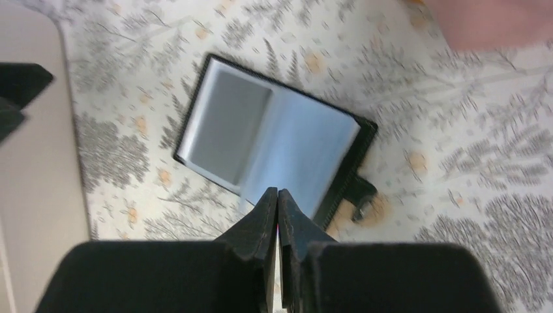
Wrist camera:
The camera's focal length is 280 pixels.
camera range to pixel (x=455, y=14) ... 0.13 metres
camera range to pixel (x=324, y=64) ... 0.22 metres
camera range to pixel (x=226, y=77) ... 0.25 metres
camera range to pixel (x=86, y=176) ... 0.32 metres
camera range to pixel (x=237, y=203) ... 0.26 metres
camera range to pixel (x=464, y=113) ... 0.19 metres
